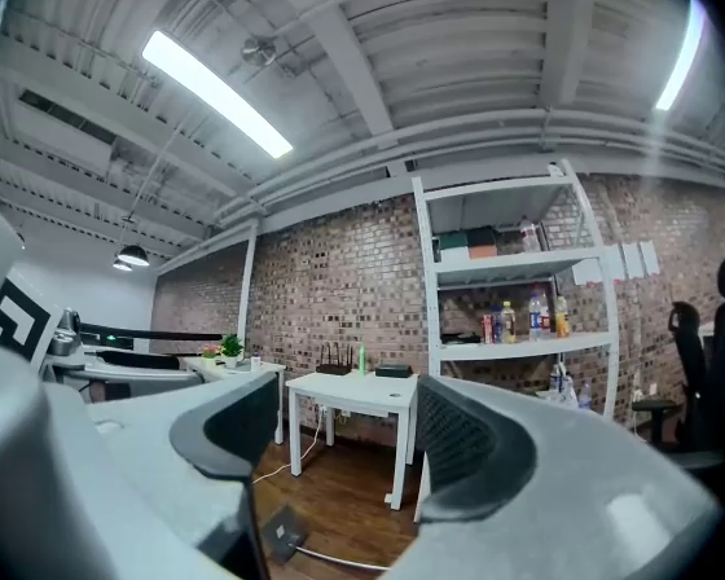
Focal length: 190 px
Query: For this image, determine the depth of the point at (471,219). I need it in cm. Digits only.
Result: 124
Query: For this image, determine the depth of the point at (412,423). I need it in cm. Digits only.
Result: 132
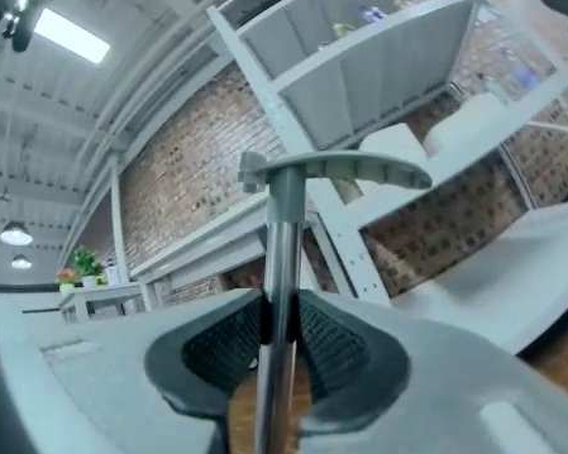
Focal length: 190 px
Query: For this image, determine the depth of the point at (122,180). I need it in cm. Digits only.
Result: 195
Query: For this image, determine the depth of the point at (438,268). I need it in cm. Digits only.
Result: 79
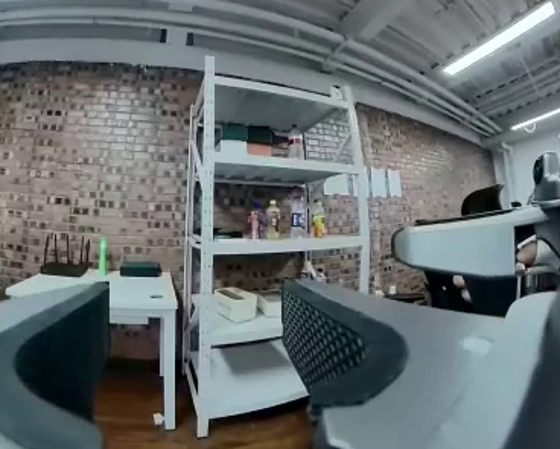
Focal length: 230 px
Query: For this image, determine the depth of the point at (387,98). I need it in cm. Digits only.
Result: 266
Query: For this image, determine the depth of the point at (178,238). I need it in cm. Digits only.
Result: 148
